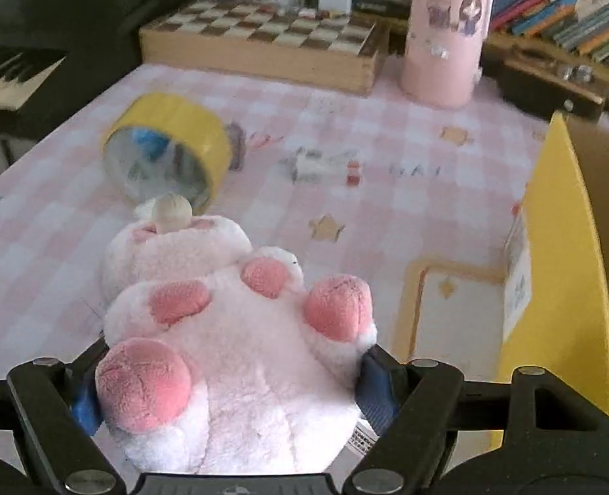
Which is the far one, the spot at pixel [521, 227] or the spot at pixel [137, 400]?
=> the spot at pixel [521, 227]
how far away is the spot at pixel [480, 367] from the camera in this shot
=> 28.0 centimeters
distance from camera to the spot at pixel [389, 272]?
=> 33.3 centimeters
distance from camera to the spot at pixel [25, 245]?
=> 32.5 centimeters
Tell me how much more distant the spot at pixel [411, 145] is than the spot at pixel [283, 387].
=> 34.1 centimeters
